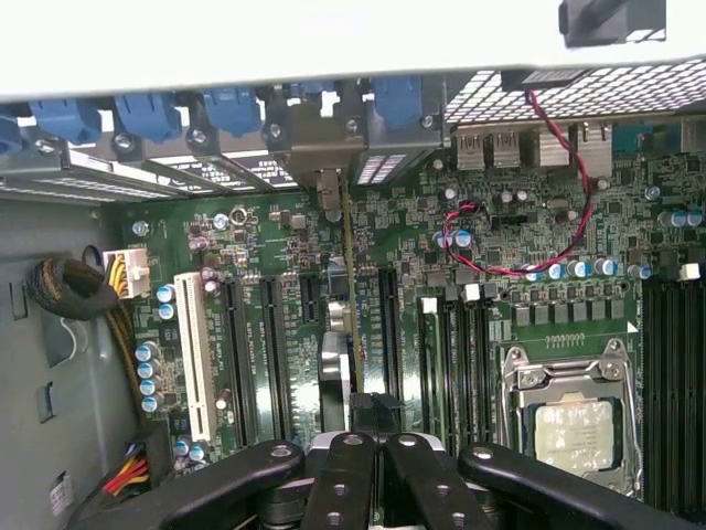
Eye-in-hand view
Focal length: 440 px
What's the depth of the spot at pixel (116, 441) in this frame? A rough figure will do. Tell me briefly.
About 22 centimeters.
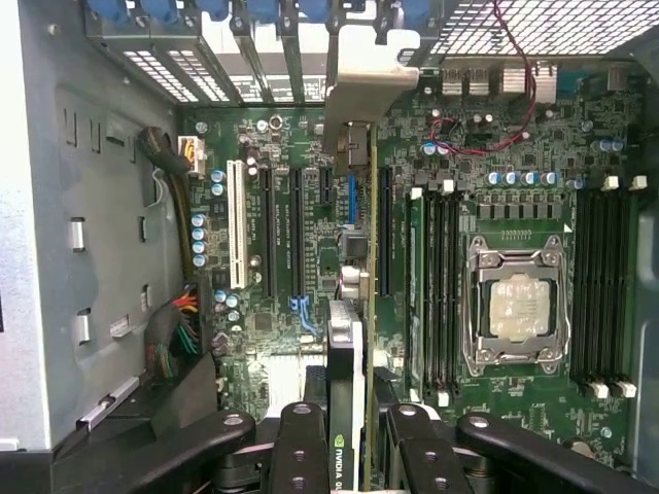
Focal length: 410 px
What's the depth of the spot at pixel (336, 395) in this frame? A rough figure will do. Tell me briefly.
About 13 centimeters.
